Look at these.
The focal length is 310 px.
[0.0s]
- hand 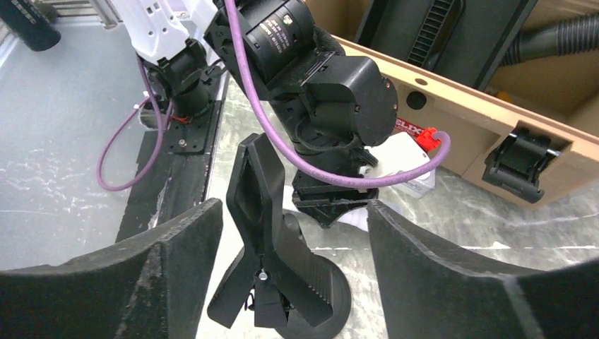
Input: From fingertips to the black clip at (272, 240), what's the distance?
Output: 3.7 cm
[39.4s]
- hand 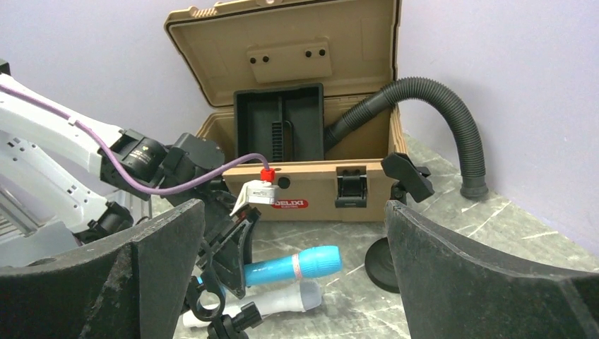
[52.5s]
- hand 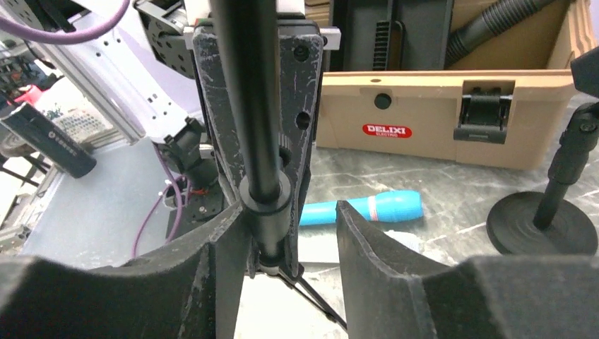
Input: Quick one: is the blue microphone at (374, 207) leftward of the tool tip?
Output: no
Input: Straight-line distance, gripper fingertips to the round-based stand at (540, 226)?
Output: 36.2 cm
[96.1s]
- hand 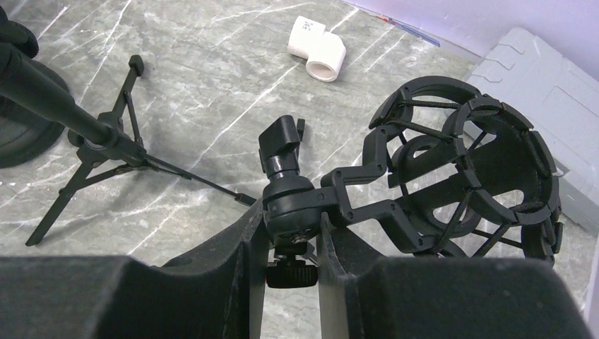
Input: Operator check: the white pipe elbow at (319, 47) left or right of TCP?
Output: right
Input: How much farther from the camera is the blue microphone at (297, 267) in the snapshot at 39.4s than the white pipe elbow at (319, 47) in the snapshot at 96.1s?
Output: 14.6 cm
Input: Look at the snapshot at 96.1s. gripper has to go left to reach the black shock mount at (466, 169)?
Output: no
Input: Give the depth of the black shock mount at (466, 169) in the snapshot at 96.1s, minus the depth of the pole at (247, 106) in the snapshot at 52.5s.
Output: 4.5 cm
